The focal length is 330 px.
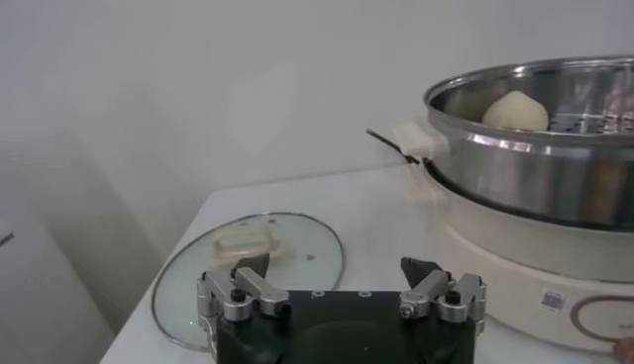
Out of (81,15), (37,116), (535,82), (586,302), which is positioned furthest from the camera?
(37,116)

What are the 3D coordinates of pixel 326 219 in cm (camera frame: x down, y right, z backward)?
(6.4, 1.3, -58.2)

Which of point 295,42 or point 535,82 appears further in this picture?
point 295,42

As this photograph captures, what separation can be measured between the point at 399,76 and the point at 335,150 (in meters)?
0.197

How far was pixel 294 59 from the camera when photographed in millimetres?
612

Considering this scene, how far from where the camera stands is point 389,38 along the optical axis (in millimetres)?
593

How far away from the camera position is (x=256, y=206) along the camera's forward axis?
0.655m

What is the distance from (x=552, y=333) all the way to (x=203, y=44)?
65.4 centimetres

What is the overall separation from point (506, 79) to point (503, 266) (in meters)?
0.265

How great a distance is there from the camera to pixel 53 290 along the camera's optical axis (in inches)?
27.15

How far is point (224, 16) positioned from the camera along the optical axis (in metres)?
0.574

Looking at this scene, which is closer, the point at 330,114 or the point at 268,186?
the point at 330,114

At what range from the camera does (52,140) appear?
678 mm

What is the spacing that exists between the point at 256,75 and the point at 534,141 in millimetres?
510

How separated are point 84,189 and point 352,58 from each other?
2.157ft

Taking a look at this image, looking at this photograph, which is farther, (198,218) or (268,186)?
(268,186)

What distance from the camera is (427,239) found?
0.497 meters

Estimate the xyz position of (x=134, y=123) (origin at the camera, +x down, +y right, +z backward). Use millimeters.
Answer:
(-123, -379, -665)

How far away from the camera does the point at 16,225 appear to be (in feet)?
2.065

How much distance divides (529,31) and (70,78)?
34.00 inches

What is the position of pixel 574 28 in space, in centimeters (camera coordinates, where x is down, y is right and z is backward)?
(-28.1, 46.2, -58.5)

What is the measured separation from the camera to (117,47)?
59.5 cm

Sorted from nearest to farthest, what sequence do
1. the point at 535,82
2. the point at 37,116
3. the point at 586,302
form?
the point at 586,302 < the point at 535,82 < the point at 37,116
